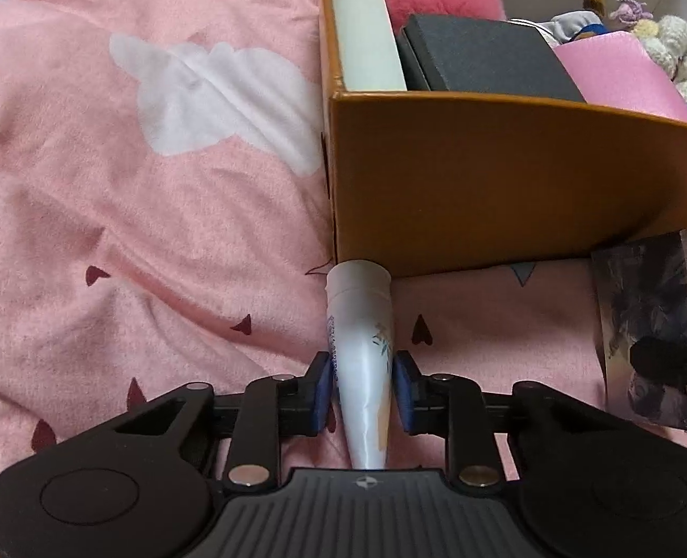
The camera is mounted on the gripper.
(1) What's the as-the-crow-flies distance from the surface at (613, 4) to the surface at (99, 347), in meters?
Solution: 0.385
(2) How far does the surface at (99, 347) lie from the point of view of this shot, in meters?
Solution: 0.096
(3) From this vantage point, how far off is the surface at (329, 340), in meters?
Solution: 0.156
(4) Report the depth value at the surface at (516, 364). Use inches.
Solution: 6.7
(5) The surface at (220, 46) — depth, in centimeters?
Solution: 21.1
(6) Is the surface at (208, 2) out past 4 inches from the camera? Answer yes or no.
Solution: Yes
